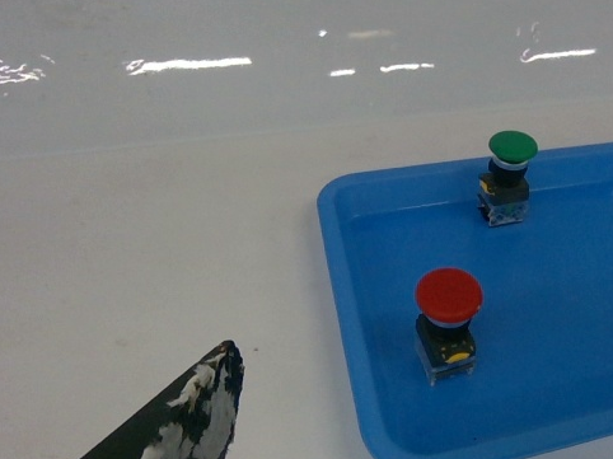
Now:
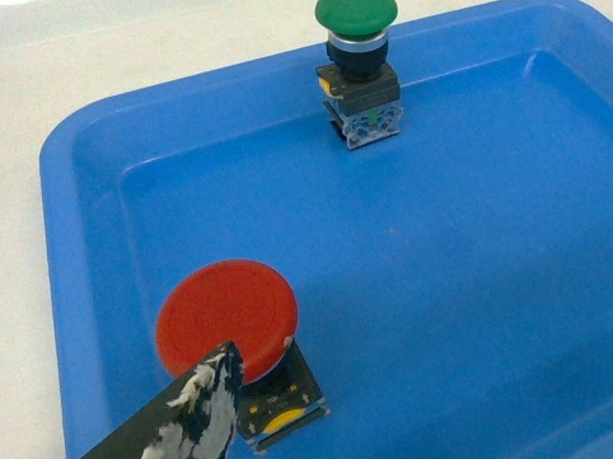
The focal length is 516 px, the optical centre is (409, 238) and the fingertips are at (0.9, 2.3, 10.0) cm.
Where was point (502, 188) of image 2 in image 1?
[588, 265]
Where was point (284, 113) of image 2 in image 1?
[447, 198]
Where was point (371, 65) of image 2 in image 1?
[516, 178]
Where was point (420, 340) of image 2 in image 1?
[527, 344]
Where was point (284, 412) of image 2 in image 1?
[459, 353]
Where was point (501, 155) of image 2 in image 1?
[590, 244]
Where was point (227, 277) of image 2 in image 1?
[448, 275]
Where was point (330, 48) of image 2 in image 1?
[491, 165]
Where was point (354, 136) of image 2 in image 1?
[494, 219]
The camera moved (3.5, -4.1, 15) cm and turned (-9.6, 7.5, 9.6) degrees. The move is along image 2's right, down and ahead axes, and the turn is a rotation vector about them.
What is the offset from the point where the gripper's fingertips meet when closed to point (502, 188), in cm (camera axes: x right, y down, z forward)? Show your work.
Same point in image 1: (588, 265)
Lens distortion: small
With the camera's turn undone = (588, 265) rotated by (9.6, -7.5, -9.6) degrees = (511, 155)
Parallax in y = 155 - 188 = -33 px
Pixels from centre = 155 - 238 = -83 px
Depth = (focal length × move down - pixels from centre × move ahead) / parallax = (516 × (-4.1) - (-83) × 15) / (-33) = (-2115.6 - (-1245)) / (-33) = -870.6 / (-33) = 26.4 cm
Right of the camera = (x - centre x) × depth / focal length = (502 - 409) × 26.4 / 516 = 4.8 cm
Down from the camera = (y - centre y) × depth / focal length = (188 - 238) × 26.4 / 516 = -2.6 cm
Offset = (right, down, depth) - fingertips = (4.8, -2.6, 26.4) - (0.9, 2.3, 10.0) = (3.9, -4.9, 16.4) cm
Between the fingers? no
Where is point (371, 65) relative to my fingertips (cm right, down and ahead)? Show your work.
Same point in image 1: (516, 178)
Lens distortion: small
With the camera's turn undone = (516, 178) rotated by (9.6, -7.5, -9.6) degrees = (431, 78)
Parallax in x = 431 - 371 = 60 px
Pixels from centre = 431 - 409 = 22 px
Depth = (focal length × move right - pixels from centre × move ahead) / parallax = (516 × 3.5 - 22 × 15) / 60 = (1806 - 330) / 60 = 1476 / 60 = 24.6 cm
Right of the camera = (x - centre x) × depth / focal length = (371 - 409) × 24.6 / 516 = -1.8 cm
Down from the camera = (y - centre y) × depth / focal length = (65 - 238) × 24.6 / 516 = -8.2 cm
Offset = (right, down, depth) - fingertips = (-1.8, -8.2, 24.6) - (0.9, 2.3, 10.0) = (-2.7, -10.5, 14.6) cm
Between the fingers? no
